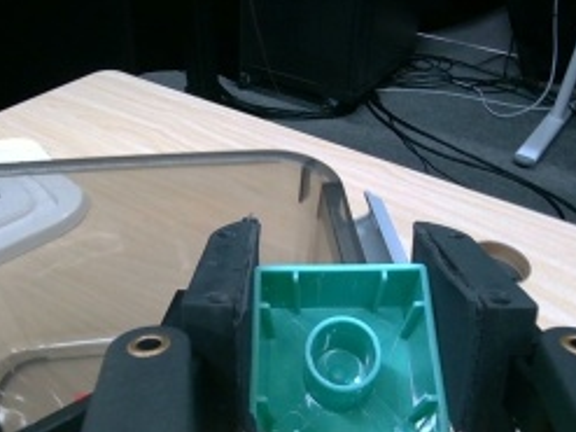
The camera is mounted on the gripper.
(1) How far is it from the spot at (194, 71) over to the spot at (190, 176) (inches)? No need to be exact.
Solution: 63 inches
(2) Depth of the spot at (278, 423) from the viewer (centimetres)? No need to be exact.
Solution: 8 centimetres
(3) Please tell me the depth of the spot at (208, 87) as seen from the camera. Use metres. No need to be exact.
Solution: 1.81 metres
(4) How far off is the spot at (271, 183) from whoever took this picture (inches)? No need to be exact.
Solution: 11 inches
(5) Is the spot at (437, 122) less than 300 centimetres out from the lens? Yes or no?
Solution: yes
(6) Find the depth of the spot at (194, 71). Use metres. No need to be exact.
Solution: 1.77 metres
